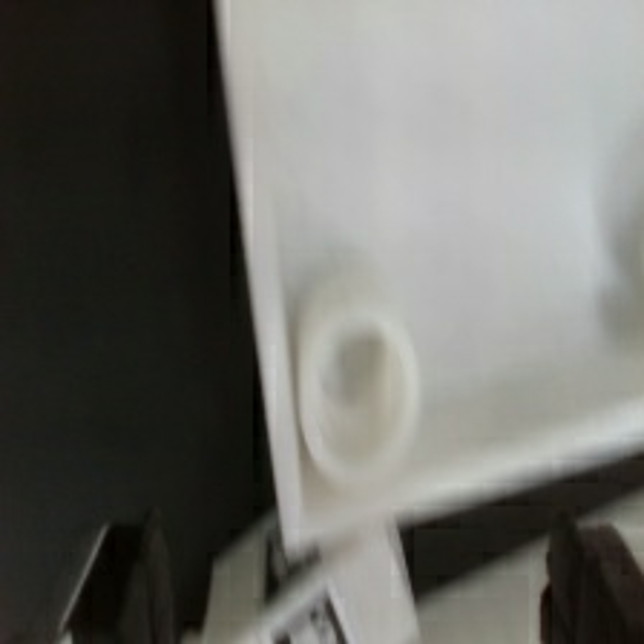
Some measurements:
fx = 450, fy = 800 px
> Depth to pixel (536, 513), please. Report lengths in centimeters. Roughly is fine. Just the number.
18
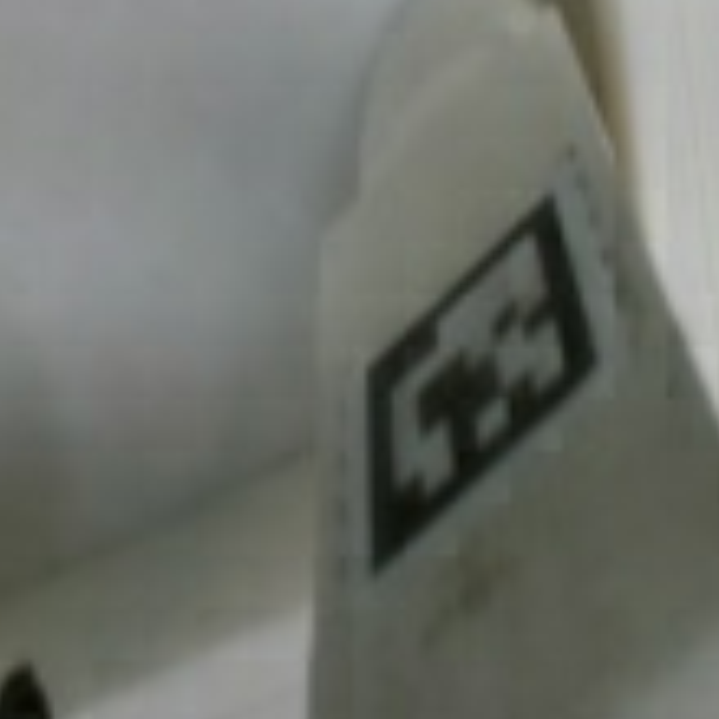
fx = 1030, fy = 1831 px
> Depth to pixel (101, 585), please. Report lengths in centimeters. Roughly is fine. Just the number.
16
